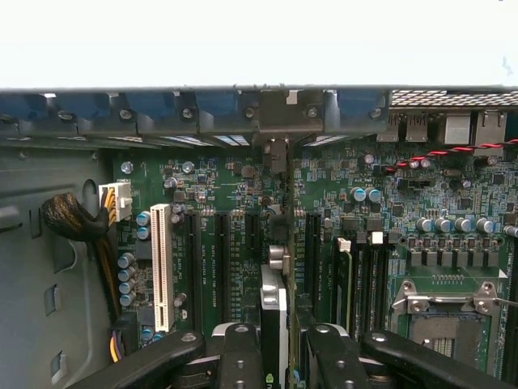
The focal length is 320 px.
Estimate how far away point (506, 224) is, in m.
0.215
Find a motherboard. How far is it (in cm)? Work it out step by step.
Pixel: (403, 251)
Edge pixels: (117, 230), (511, 263)
Apparent span = √((511 - 117)² + (263 - 230)²) = 395 px
Actual span ≈ 27.4 cm
Distance from the camera = focal length · actual span / apparent span = 320 · 27.4 / 395 = 22.2 cm
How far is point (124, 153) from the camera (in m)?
0.214
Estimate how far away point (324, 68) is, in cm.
6.3
